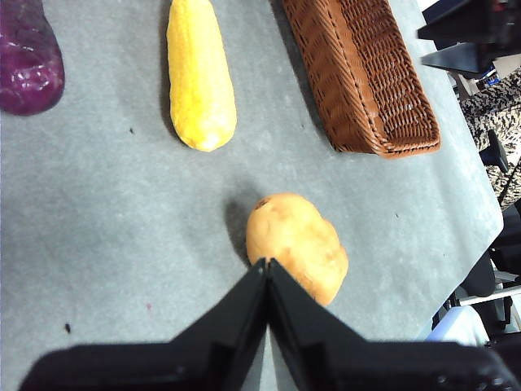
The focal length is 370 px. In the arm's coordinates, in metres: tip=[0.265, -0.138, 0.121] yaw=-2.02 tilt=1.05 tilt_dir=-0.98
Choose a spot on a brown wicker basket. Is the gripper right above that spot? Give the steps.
Brown wicker basket: pixel (368, 114)
Spot straight below the gripper: (136, 316)
Gap right in the image ≈ 0.151 m
Gap up in the image ≈ 0.178 m
Image right, in the arm's axes = (cos(yaw), sin(yaw)) = (cos(-2.02), sin(-2.02)) = (-0.434, -0.901)
Image up, in the arm's axes = (-sin(yaw), cos(yaw)) = (0.901, -0.434)
Move = gap right × image right + gap up × image up = 0.151 × (-0.434, -0.901) + 0.178 × (0.901, -0.434) = (0.095, -0.213) m
New position = tip + move = (0.265, -0.138) + (0.095, -0.213) = (0.360, -0.351) m
Distance to move = √(0.095² + (-0.213)²) = 0.233 m
Lined up (within 0.02 m)? 0.233 ≥ 0.02, so no
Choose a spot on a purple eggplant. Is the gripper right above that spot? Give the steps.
Purple eggplant: pixel (31, 64)
Spot straight below the gripper: (136, 316)
Gap right in the image ≈ -0.087 m
Gap up in the image ≈ 0.098 m
Image right, in the arm's axes = (cos(yaw), sin(yaw)) = (cos(-2.02), sin(-2.02)) = (-0.434, -0.901)
Image up, in the arm's axes = (-sin(yaw), cos(yaw)) = (0.901, -0.434)
Move = gap right × image right + gap up × image up = -0.087 × (-0.434, -0.901) + 0.098 × (0.901, -0.434) = (0.126, 0.036) m
New position = tip + move = (0.265, -0.138) + (0.126, 0.036) = (0.391, -0.102) m
Distance to move = √(0.126² + 0.036²) = 0.131 m
Lined up (within 0.02 m)? 0.131 ≥ 0.02, so no
